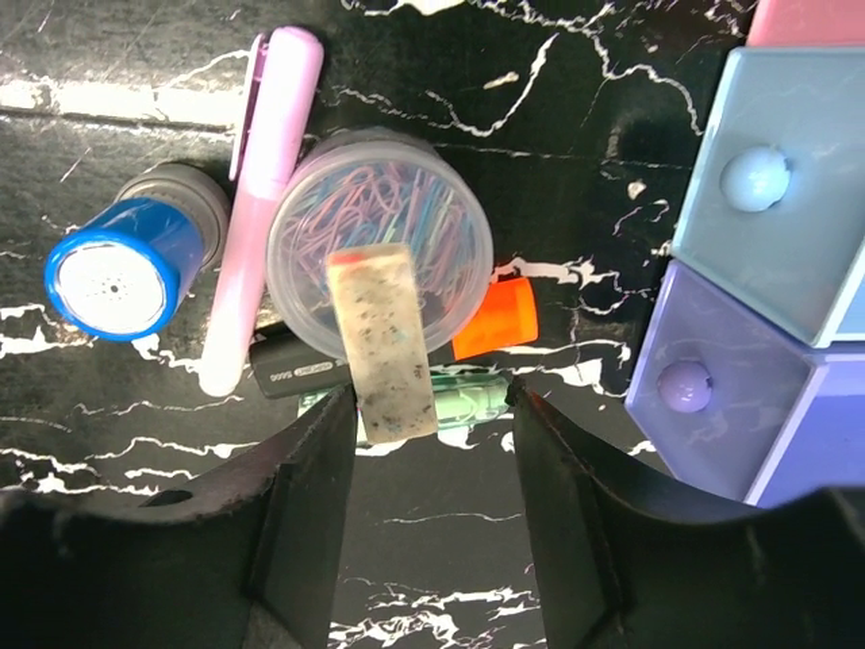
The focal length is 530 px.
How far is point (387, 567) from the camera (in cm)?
26.7
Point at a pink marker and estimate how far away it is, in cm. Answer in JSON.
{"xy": [287, 60], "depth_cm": 14.0}
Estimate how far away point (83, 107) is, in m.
0.15
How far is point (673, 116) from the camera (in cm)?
18.5
